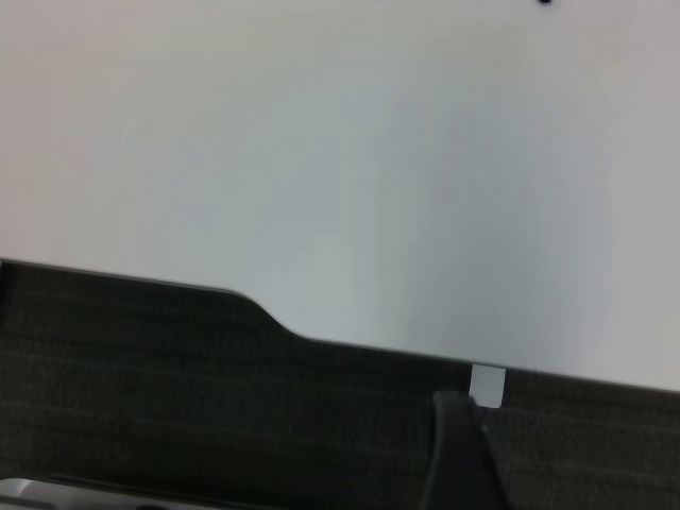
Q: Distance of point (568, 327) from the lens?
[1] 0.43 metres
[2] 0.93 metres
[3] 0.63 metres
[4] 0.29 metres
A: [1] 0.43 metres
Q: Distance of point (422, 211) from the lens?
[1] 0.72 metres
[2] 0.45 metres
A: [2] 0.45 metres
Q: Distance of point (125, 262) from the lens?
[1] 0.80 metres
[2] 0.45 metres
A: [2] 0.45 metres
